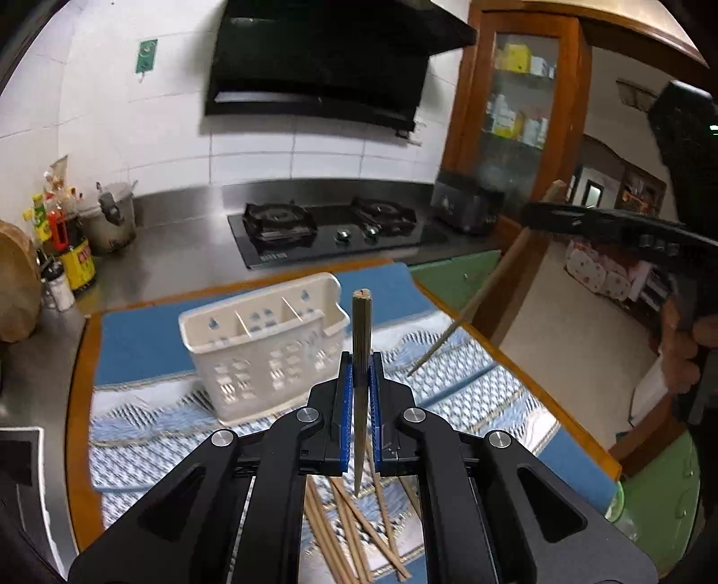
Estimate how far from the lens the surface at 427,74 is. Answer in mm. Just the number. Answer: 1027
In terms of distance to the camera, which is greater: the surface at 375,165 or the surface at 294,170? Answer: surface at 375,165
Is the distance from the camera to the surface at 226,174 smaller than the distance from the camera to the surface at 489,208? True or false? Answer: true
